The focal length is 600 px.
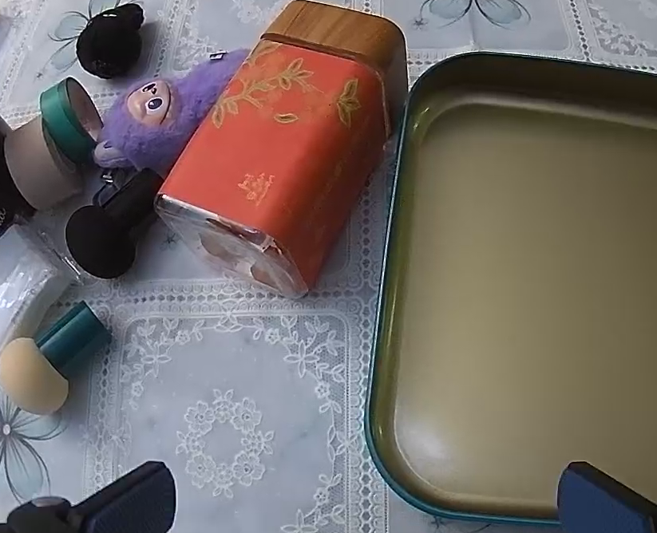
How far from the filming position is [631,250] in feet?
0.831

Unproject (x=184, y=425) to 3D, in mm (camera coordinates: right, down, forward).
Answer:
(-66, 71, 258)

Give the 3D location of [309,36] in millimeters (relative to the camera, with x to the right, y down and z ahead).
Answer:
(-10, -102, 251)

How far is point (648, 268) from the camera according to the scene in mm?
249

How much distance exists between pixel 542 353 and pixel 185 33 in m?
0.283

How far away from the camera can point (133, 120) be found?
284 mm

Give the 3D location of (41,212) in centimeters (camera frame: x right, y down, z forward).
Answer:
(-16.5, -3.4, 31.6)

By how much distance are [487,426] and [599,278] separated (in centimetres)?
8.6

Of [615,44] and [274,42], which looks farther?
[615,44]

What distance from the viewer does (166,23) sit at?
36.0cm

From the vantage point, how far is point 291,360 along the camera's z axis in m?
0.261

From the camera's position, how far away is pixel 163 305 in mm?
280

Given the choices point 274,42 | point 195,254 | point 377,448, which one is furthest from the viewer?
point 195,254

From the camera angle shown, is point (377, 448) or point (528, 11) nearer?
point (377, 448)

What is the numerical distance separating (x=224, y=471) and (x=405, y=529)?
0.082 metres

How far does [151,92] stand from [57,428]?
0.571 ft

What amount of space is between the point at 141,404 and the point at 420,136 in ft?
0.605

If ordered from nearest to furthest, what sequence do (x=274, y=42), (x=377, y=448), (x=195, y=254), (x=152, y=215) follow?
(x=377, y=448) → (x=274, y=42) → (x=195, y=254) → (x=152, y=215)

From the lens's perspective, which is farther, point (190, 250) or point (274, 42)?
point (190, 250)

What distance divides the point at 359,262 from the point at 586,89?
0.477 ft

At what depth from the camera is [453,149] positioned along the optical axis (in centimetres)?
28.5

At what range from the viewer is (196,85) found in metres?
0.291

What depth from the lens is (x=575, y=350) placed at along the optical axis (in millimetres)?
241
